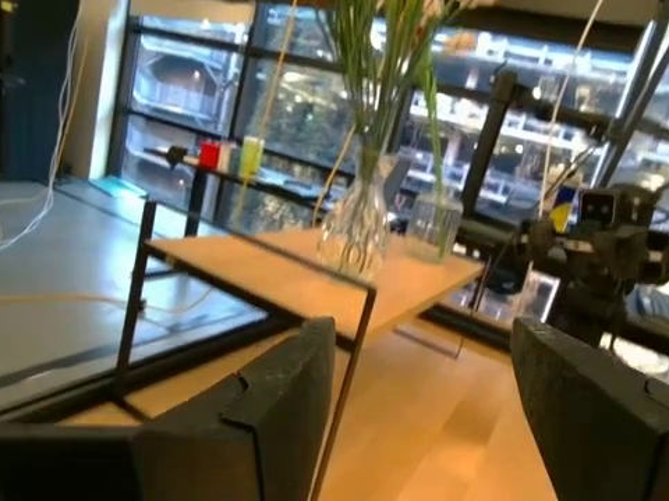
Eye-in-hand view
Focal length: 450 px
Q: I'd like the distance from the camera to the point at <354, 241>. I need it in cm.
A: 37.9 centimeters or so.
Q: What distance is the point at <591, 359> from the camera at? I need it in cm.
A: 7.4 centimeters from the camera.
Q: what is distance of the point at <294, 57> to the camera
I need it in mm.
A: It's 4070 millimeters away.
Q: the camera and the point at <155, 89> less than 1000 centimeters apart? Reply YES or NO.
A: YES.
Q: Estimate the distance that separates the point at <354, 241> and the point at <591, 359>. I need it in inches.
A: They're about 12.1 inches apart.
